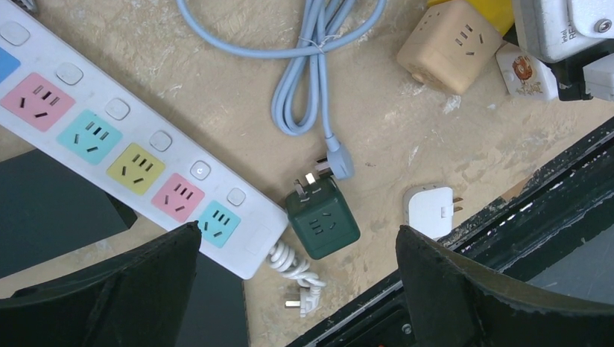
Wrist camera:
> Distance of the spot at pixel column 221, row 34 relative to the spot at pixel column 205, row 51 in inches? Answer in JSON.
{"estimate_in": 0.8}
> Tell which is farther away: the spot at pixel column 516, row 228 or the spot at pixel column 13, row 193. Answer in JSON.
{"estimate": "spot at pixel column 516, row 228"}
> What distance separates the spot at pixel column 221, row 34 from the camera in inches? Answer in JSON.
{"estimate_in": 11.6}
